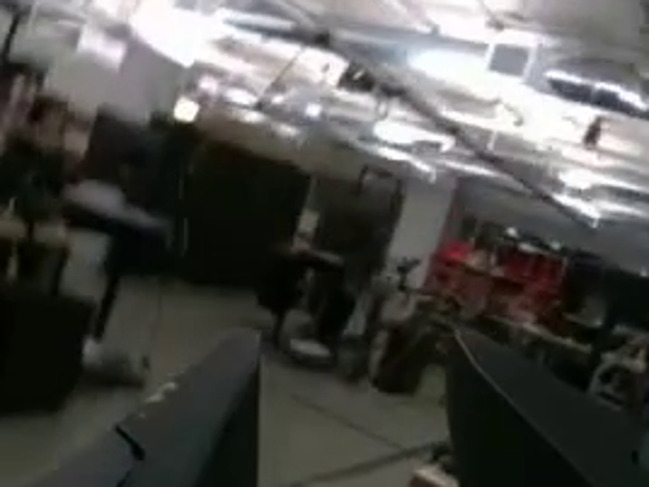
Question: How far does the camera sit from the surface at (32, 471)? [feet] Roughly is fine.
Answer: about 11 ft

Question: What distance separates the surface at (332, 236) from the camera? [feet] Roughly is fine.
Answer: about 20 ft

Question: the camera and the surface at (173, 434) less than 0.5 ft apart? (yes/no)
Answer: yes

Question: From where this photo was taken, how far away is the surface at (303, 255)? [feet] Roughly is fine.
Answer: about 20 ft

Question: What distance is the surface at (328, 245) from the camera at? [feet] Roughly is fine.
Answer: about 20 ft

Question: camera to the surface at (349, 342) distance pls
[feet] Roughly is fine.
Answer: about 21 ft

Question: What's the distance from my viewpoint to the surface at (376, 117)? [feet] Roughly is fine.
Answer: about 20 ft

